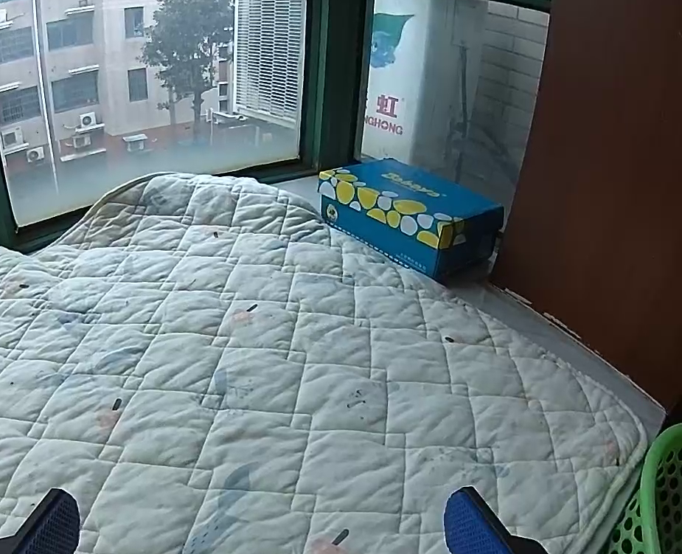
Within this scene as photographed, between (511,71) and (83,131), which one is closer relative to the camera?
(83,131)

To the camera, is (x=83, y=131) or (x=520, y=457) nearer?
(x=520, y=457)

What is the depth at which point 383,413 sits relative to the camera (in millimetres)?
372

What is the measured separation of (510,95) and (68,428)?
127.7 cm

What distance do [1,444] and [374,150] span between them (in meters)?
1.047

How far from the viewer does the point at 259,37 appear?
73.3cm

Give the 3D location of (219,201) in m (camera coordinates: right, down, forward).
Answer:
(-0.177, -0.116, 0.658)

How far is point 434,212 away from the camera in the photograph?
0.559m

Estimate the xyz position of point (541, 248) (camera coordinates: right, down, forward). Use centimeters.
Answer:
(25.0, -4.4, 52.8)

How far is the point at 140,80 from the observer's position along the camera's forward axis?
2.050ft

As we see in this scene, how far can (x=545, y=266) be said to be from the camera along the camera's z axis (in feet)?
1.745

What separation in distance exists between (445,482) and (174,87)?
688mm

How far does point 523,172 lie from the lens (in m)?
0.519

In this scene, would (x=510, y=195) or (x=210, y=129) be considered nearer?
(x=210, y=129)

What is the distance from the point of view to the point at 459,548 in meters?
0.099

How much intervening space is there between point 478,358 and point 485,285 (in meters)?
0.175

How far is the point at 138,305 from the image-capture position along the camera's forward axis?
465mm

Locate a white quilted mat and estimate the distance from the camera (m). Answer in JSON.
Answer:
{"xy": [185, 417], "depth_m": 0.340}

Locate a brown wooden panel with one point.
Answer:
[650, 122]
